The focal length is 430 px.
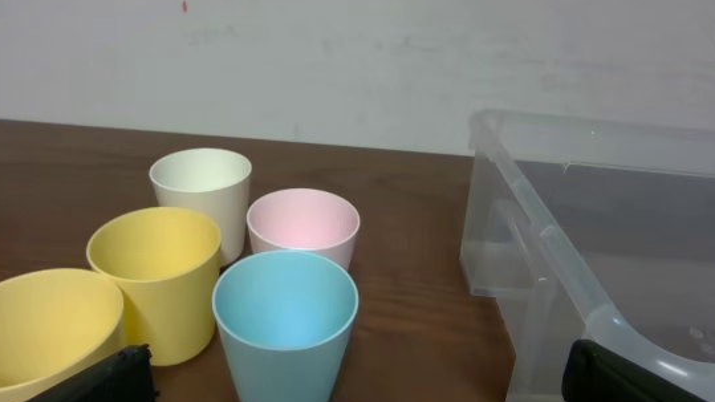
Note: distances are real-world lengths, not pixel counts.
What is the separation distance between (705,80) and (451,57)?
0.331 meters

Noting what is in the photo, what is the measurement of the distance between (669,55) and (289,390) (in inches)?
23.67

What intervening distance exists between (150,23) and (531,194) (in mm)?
497

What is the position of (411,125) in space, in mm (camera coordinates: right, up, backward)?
(73, 102, -590)

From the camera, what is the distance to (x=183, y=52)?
545 millimetres

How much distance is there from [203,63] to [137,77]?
93mm

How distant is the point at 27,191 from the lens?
440mm

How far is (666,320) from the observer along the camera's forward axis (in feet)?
1.158

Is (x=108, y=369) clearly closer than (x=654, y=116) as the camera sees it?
Yes

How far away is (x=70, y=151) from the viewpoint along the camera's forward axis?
1.719 feet

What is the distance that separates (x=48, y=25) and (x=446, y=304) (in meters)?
0.577

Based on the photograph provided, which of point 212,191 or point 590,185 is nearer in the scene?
point 212,191

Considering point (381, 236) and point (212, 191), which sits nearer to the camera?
point (212, 191)

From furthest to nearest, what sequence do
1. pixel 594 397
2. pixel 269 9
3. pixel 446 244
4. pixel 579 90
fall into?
pixel 579 90, pixel 269 9, pixel 446 244, pixel 594 397

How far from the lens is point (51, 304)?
24.1cm

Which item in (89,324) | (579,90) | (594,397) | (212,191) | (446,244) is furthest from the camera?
(579,90)

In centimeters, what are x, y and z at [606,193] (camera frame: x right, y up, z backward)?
(22.5, 0.7, -39.0)

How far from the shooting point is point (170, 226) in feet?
1.014

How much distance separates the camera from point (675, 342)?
0.332 metres

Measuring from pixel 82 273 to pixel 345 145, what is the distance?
41.0 centimetres

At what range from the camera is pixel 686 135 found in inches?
14.52

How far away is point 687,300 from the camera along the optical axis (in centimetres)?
37.7

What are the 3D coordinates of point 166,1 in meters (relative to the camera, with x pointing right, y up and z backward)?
(-0.230, 0.239, -0.517)
